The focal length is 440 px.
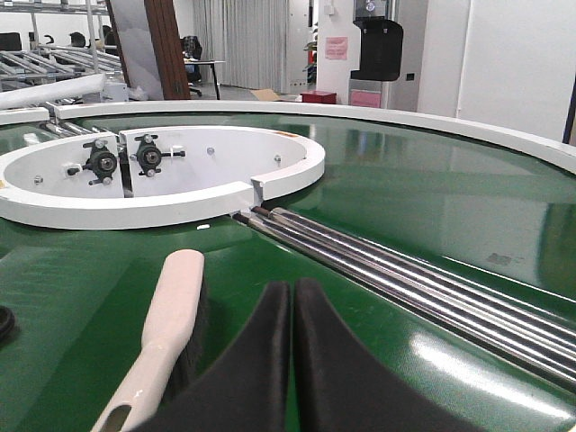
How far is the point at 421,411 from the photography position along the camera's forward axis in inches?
2.45

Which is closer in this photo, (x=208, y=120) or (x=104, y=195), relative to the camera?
(x=104, y=195)

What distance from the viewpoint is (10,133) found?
4.109 feet

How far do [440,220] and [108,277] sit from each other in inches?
18.44

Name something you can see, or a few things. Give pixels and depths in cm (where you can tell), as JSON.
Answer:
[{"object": "broom", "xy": [167, 332], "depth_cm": 31.6}, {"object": "ring", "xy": [180, 202]}, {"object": "rollers", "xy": [404, 279], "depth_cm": 50.2}]

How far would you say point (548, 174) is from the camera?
35.29 inches

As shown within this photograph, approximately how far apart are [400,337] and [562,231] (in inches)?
14.46

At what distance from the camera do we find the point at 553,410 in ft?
1.058

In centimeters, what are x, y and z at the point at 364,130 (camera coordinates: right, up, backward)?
(22.9, 21.3, -134.8)

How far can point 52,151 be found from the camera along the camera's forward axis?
3.080 ft

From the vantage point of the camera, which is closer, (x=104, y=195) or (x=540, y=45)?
(x=104, y=195)

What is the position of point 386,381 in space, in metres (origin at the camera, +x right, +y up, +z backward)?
(0.016, -0.029, -0.072)

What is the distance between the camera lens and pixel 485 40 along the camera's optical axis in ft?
10.804

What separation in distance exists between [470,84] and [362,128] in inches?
96.43

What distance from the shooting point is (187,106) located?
1.697 meters

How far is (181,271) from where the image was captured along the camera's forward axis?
1.330 feet

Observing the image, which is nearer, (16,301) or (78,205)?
(16,301)

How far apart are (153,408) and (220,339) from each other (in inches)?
6.63
